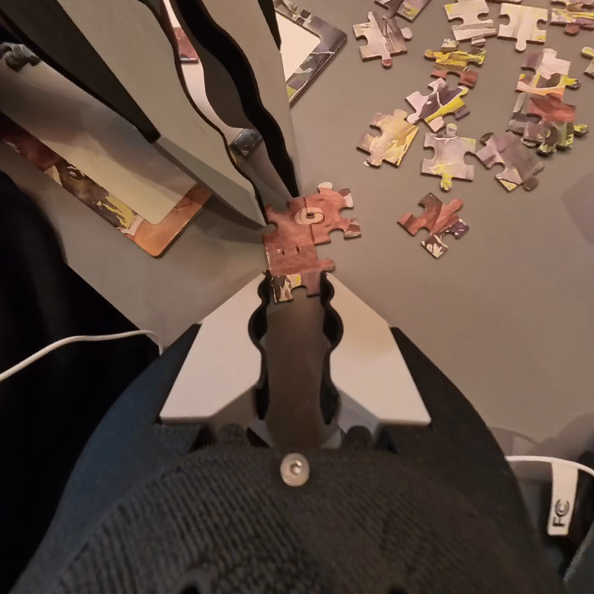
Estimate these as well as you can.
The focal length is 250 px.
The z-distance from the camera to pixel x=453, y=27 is 18.7 centimeters.
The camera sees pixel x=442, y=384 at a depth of 7.2 centimeters.
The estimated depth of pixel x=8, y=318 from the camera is 13.3 centimeters.
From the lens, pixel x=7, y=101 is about 18.1 centimeters away.
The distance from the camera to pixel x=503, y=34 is 18.5 centimeters.
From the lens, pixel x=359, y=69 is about 18.4 centimeters away.
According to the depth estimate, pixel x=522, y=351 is 14.7 centimeters from the camera.
